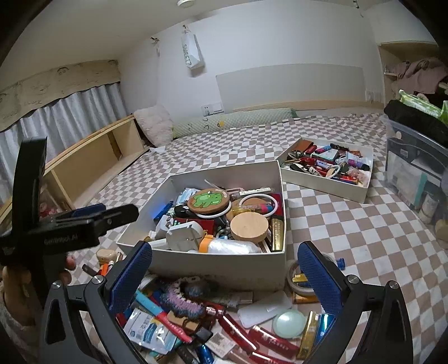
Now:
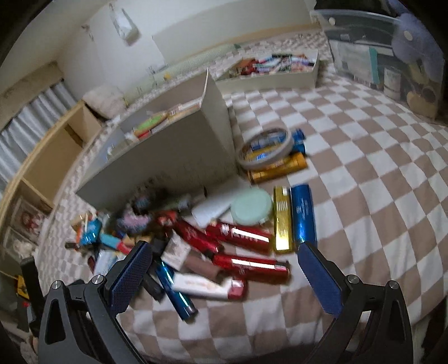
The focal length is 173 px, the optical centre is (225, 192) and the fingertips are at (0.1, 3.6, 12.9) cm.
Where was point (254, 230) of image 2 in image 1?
[286, 341]
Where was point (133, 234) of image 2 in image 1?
[180, 315]
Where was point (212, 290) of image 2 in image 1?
out of view
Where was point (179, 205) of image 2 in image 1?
[229, 303]
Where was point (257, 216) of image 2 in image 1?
[292, 334]
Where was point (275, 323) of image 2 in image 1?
out of view
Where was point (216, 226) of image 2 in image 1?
[258, 331]
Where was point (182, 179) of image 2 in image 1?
[237, 283]
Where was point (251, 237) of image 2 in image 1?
[284, 346]
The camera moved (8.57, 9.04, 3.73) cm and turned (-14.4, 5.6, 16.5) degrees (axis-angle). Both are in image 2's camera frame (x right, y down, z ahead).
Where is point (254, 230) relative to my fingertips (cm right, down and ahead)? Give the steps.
Match in image 1: (286, 341)
Lens distortion: too large to triangulate
Depth by eye ≈ 17.5 cm
Right of the camera = (x − centre x) × depth ÷ focal length = (254 − 225) × 17.5 ÷ 173 = 2.9 cm
Down from the camera = (y − centre y) × depth ÷ focal length = (230 − 192) × 17.5 ÷ 173 = 3.8 cm
From the fingertips = (right, down, depth) − fingertips = (2.9, 3.8, 17.5) − (0.1, 3.6, 12.9) = (2.8, 0.2, 4.6) cm
Between the fingers? no
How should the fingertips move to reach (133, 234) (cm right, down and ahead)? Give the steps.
Match in image 1: (180, 315)
Lens distortion: too large to triangulate
Depth by eye ≈ 21.5 cm
Right of the camera ≈ -13.0 cm
Down from the camera ≈ 5.9 cm
From the fingertips = (right, down, depth) − fingertips = (-13.0, 5.9, 21.5) − (0.1, 3.6, 12.9) = (-13.1, 2.3, 8.6) cm
Between the fingers? no
